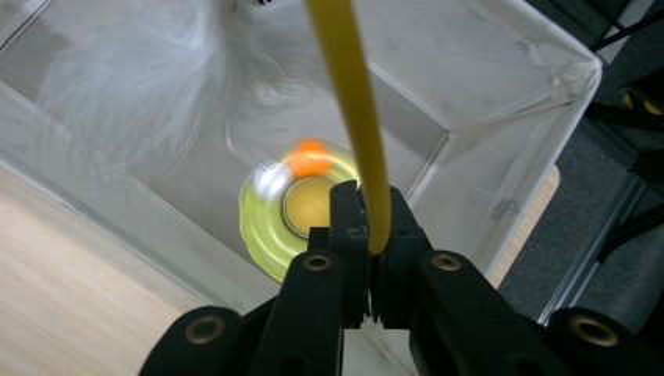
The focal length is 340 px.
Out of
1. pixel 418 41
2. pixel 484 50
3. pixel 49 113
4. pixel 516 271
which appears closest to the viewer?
pixel 484 50

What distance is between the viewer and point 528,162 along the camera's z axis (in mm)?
244

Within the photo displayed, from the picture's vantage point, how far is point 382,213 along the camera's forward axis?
0.249 ft

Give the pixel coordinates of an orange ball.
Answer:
(310, 159)

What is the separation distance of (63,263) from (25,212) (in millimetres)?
66

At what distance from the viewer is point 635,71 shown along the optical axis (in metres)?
1.213

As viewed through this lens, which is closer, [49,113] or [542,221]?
[49,113]

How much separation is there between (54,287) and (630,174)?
5.220 feet

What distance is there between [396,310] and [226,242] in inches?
12.66

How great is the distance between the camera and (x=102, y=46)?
372mm

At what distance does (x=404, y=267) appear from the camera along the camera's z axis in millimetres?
80

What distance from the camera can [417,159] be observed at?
412mm

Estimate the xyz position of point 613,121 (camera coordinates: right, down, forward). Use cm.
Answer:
(91.4, -21.8, 109.0)

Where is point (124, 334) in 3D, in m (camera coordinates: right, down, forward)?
(-0.217, 0.153, 0.355)

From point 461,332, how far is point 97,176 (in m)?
0.411

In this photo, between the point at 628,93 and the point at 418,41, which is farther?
the point at 628,93

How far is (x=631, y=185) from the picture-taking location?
118.6cm

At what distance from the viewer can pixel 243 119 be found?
0.386 metres
